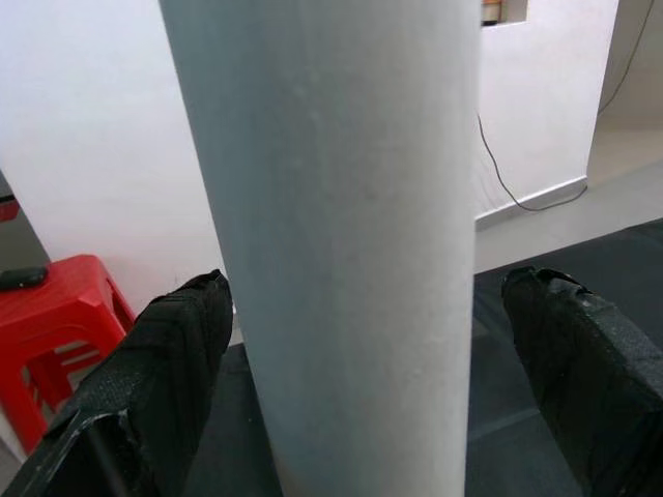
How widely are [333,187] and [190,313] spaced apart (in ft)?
0.129

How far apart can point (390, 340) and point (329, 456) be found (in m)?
0.030

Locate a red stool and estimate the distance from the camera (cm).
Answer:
(47,322), 85.2 cm

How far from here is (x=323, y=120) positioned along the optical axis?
61 millimetres

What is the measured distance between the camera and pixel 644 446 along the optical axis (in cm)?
6.1

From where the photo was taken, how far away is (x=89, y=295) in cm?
87.7

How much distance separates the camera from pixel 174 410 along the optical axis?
71 mm

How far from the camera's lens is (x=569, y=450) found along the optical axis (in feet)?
0.249

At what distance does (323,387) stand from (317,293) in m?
0.019

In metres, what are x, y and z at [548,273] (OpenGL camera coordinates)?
(0.047, -0.007, -0.091)

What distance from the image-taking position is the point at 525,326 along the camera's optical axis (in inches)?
3.55

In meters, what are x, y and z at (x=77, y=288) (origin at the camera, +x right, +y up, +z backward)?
(-0.555, -0.099, -0.895)

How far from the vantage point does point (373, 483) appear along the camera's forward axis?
0.088 m

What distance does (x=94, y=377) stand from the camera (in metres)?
0.064

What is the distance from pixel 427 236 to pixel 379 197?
12 millimetres
